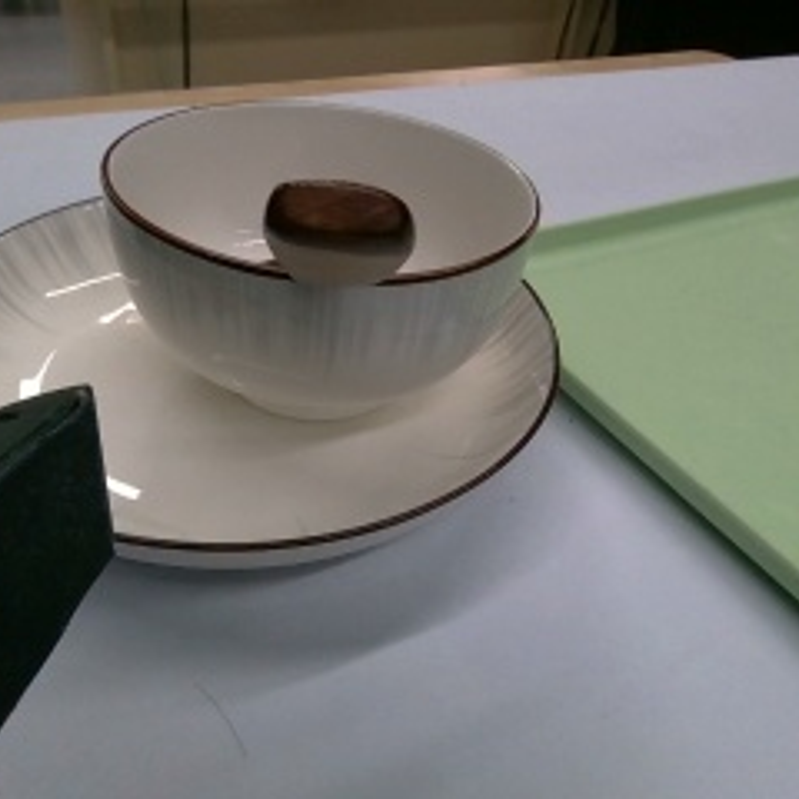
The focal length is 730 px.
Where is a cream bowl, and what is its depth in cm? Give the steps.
Position in the image: (324, 351)
Edges: (118, 259), (524, 259)
Apparent size = 524 − 118 = 406 px
Real size ≈ 10.0 cm
Distance = focal length × real size / apparent size = 730 × 10.0 / 406 = 18.0 cm
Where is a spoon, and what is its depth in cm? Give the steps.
Position in the image: (337, 224)
Edges: (264, 233), (414, 233)
Apparent size = 414 − 264 = 150 px
Real size ≈ 2.9 cm
Distance = focal length × real size / apparent size = 730 × 2.9 / 150 = 14.1 cm
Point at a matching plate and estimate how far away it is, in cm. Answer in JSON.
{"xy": [251, 491], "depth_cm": 19.7}
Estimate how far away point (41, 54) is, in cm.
256.3
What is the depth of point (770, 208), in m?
0.386
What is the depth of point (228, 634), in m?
0.171
